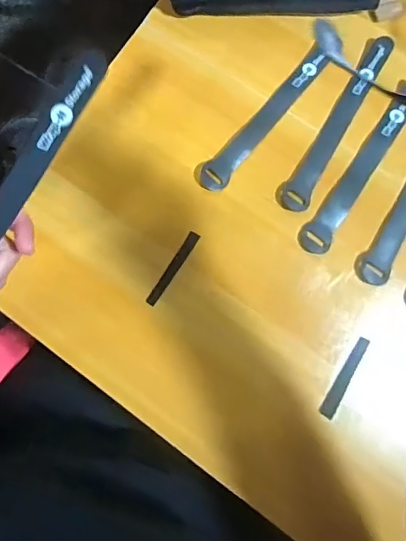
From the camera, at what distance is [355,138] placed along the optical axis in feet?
1.49

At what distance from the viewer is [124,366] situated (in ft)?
1.38

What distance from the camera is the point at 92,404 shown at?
44.1 centimetres

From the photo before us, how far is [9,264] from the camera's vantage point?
31.0 cm

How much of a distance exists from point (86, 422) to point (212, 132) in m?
0.28

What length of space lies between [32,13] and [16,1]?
4.4cm

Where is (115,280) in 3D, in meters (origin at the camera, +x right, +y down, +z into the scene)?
(-0.080, 0.005, 0.419)

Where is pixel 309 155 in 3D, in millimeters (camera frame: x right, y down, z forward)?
(97, -113, 452)

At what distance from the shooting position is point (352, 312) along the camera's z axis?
458mm

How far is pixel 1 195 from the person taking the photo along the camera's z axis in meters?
0.27

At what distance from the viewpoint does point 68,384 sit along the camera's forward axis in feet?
1.44

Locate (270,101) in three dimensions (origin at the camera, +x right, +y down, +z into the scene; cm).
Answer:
(6.5, -16.6, 44.7)

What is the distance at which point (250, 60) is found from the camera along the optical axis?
44.7 centimetres

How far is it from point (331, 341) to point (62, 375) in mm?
234

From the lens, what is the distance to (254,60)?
1.468 ft
